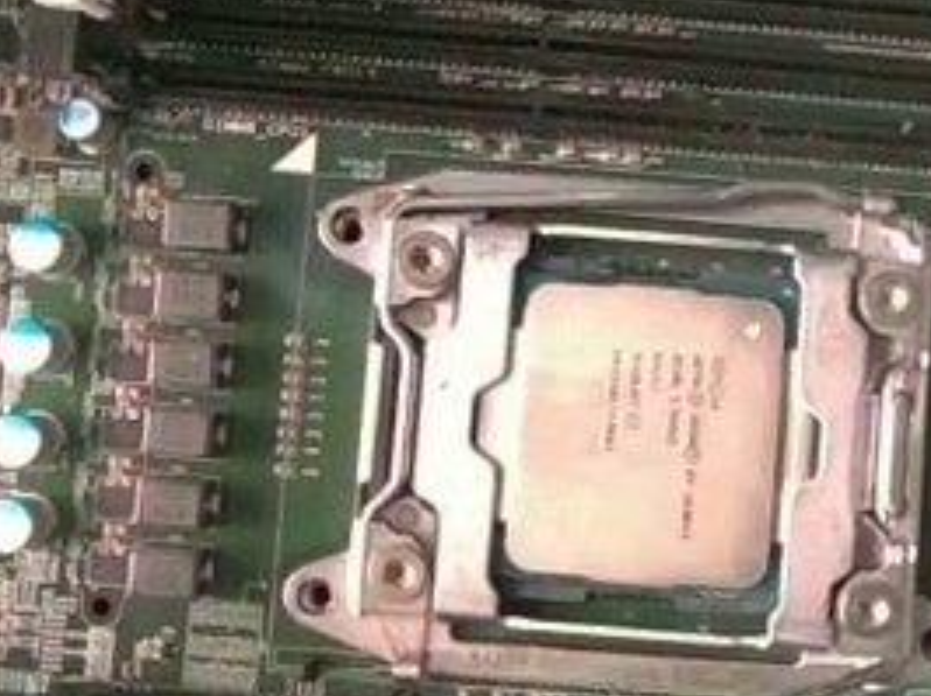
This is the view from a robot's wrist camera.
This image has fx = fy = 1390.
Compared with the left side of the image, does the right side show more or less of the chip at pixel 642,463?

more

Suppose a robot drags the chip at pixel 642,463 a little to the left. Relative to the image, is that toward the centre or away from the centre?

toward the centre

